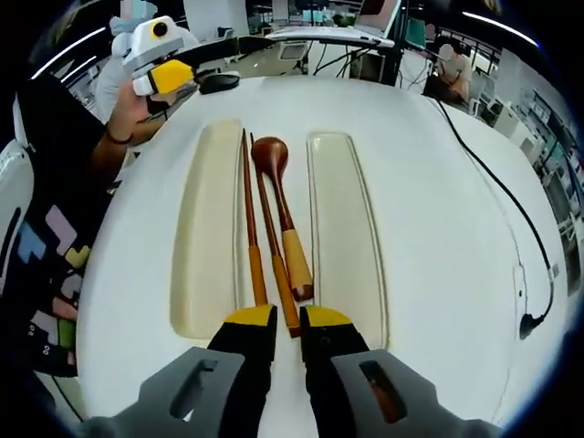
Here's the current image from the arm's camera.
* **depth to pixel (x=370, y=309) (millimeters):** 121
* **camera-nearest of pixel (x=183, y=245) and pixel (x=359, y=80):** pixel (x=183, y=245)
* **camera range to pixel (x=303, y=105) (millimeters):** 268
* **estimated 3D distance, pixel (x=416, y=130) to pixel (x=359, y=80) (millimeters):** 217
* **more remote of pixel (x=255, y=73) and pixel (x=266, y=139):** pixel (x=255, y=73)
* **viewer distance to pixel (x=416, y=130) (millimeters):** 234
